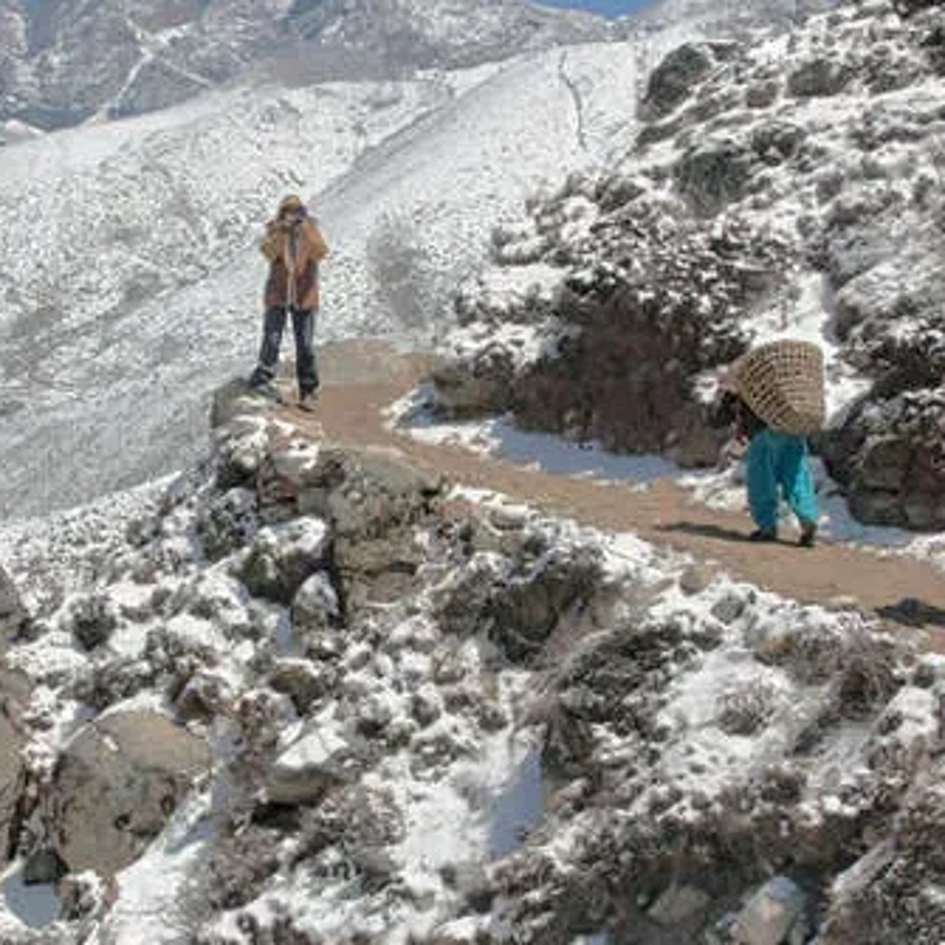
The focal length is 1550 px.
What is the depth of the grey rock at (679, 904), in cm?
962.5
